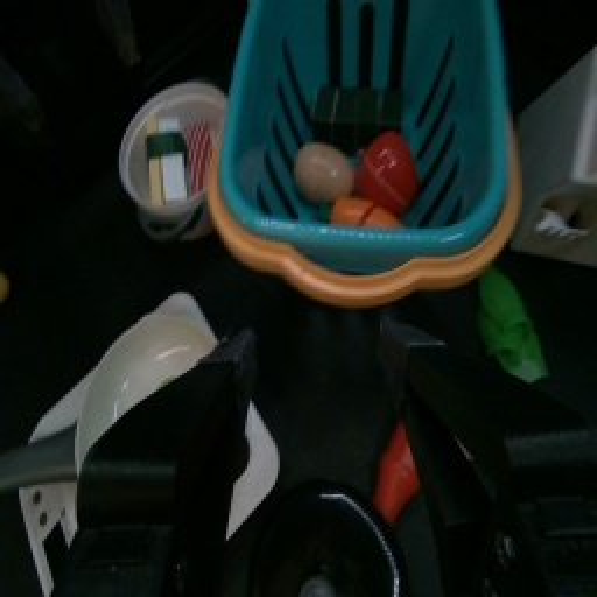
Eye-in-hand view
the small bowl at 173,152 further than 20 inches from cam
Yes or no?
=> no
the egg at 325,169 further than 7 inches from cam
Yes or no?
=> yes
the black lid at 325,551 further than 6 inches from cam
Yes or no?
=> yes
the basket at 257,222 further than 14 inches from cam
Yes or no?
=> no
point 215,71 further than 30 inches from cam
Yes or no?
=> no
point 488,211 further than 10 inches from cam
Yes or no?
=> no
